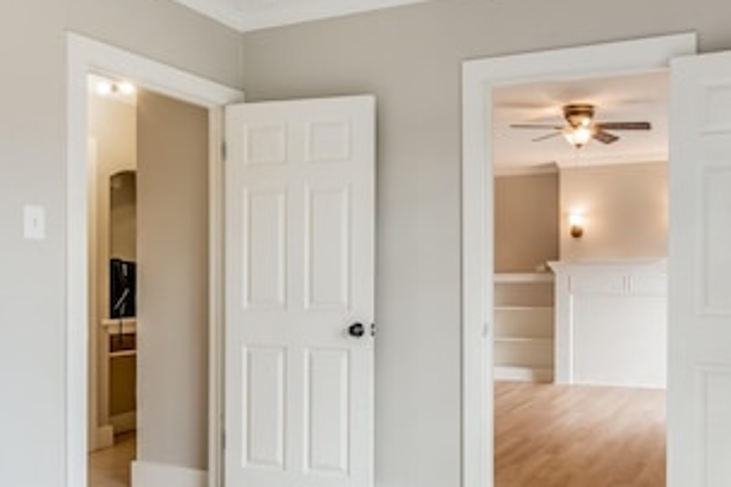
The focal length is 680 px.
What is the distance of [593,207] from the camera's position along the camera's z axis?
750 centimetres

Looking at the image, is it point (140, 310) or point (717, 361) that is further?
point (140, 310)

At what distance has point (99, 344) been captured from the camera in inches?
199

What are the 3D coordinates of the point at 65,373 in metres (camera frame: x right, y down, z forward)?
(-1.13, 0.51, 2.84)

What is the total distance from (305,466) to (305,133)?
159cm

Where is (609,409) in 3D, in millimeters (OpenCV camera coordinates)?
(2144, 1448, 5634)

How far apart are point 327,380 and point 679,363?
5.26 feet

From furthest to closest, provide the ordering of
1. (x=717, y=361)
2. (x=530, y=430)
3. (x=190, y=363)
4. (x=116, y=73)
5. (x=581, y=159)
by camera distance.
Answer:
1. (x=581, y=159)
2. (x=530, y=430)
3. (x=190, y=363)
4. (x=116, y=73)
5. (x=717, y=361)

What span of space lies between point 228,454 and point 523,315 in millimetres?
5097

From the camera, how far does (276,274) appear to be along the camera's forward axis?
342cm

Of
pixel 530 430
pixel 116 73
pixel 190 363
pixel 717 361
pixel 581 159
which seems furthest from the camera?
pixel 581 159

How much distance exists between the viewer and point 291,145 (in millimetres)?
3427

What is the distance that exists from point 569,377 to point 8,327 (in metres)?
5.77

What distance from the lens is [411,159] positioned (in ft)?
10.7

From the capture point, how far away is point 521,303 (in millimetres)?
8024

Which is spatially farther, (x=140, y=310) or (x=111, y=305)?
(x=111, y=305)

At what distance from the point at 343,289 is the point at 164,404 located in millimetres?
1326

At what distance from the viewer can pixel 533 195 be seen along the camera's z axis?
8239mm

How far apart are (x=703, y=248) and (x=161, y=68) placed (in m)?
2.46

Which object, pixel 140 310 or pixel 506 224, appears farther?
pixel 506 224

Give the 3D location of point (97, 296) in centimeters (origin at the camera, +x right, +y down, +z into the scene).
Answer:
(-183, 39, 516)

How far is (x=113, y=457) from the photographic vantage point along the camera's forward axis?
15.3ft

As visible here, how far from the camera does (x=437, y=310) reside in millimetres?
3151
